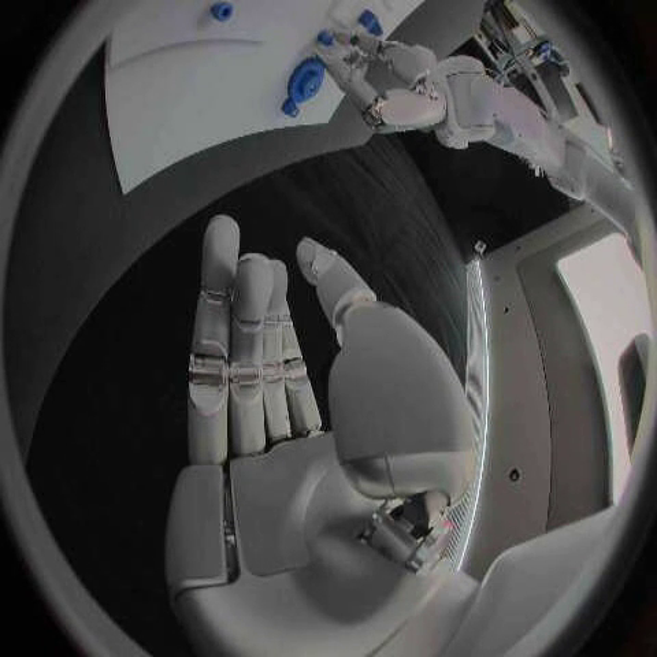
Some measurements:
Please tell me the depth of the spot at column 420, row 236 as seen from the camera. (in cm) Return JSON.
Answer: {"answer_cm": 163.7}
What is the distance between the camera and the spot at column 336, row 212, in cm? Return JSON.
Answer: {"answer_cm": 96.3}
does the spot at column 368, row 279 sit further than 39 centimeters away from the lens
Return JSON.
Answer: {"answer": true}
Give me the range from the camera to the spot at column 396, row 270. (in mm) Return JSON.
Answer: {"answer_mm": 1207}
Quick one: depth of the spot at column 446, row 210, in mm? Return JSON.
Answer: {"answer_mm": 2554}
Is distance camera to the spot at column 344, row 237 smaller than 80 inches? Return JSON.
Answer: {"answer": true}
